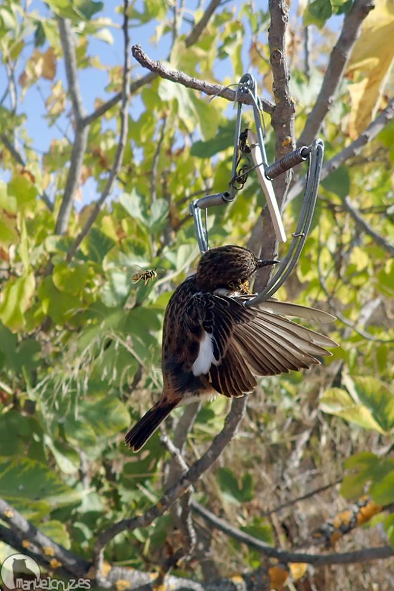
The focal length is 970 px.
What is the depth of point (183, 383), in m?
0.527
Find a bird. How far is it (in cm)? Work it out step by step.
Position in the image: (226, 337)
Edge pixels: (125, 438), (277, 261)
Size in the image = sqrt((277 - 125)**2 + (438 - 261)**2) = 233 px
True size ~ 11.5 cm
Distance from the camera = focal length * true size / size in the image = 970 * 11.5 / 233 = 47.9 cm
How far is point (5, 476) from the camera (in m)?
0.635
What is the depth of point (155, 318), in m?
0.638
